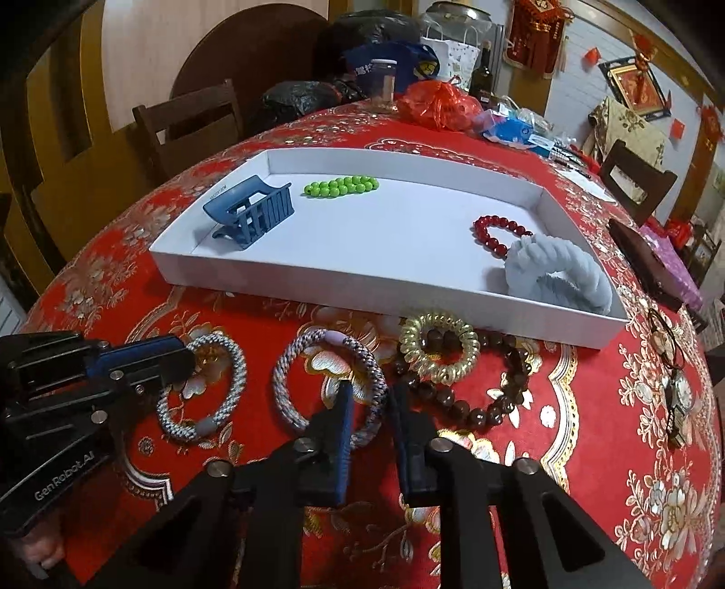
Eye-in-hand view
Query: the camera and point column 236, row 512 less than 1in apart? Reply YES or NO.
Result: NO
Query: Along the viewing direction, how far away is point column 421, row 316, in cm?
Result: Point column 421, row 316 has a depth from the camera of 14.2cm.
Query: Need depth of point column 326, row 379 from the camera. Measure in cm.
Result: From the viewpoint of this photo, point column 326, row 379 is 13.5cm away.
